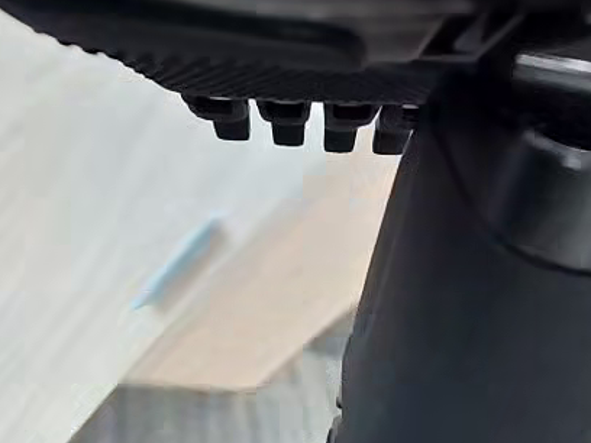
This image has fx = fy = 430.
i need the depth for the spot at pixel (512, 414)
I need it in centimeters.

5.8 cm.

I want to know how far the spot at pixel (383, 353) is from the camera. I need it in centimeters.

7.0 cm.

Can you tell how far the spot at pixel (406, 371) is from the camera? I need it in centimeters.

6.5 cm.

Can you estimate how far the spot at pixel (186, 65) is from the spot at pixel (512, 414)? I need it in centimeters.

6.7 cm.

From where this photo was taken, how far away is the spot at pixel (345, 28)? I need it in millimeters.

49 mm.

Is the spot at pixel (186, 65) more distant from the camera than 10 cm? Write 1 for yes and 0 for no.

0

